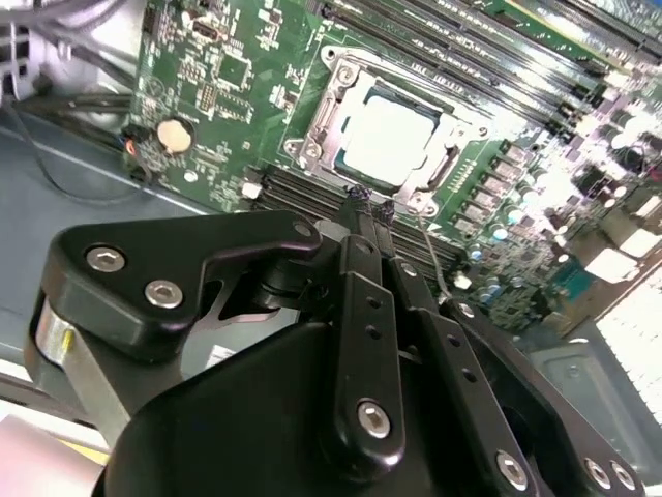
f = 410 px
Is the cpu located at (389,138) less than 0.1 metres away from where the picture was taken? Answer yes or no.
no
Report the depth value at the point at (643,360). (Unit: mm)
212 millimetres
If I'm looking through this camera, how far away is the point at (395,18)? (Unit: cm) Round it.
20 centimetres
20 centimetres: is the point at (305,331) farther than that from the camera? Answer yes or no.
no
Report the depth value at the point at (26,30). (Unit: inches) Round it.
9 inches
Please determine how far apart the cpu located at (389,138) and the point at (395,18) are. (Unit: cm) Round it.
6 centimetres
